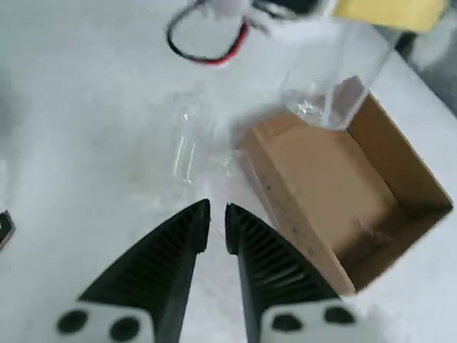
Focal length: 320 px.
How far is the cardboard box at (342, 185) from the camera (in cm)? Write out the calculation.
Actual size ≈ 16.6 cm
Edges: (285, 113), (398, 256)
Size in pixels = √((398 - 285)² + (256 - 113)²) = 182 px
Depth = focal length · actual size / size in pixels = 320 · 16.6 / 182 = 29.2 cm
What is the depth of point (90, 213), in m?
0.257
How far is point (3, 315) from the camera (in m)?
0.219
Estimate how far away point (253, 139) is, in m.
0.293
